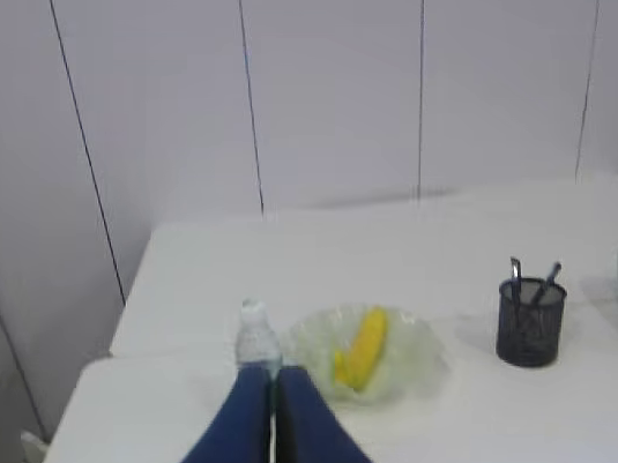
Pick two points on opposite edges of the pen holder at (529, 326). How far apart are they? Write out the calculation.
Real size ≈ 12.5 cm
Edges: (528, 367), (533, 278)
Size in the image = √((533 − 528)² + (367 − 278)²) = 89 px
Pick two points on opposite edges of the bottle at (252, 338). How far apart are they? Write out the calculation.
Real size ≈ 4.7 cm
Edges: (237, 338), (276, 338)
Size in the image = 276 − 237 = 39 px
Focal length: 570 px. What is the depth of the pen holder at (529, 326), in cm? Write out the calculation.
Depth = focal length × real size / size in the image = 570 × 12.5 / 89 = 80.1 cm
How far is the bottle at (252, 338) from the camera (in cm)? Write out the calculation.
Depth = focal length × real size / size in the image = 570 × 4.7 / 39 = 68.7 cm
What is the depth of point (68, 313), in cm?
155.7
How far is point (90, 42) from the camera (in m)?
1.25
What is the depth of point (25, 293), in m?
1.52
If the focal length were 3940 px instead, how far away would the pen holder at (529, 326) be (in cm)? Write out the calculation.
Depth = focal length × real size / size in the image = 3940 × 12.5 / 89 = 553.4 cm
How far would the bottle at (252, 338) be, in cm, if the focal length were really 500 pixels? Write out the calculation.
Depth = focal length × real size / size in the image = 500 × 4.7 / 39 = 60.3 cm
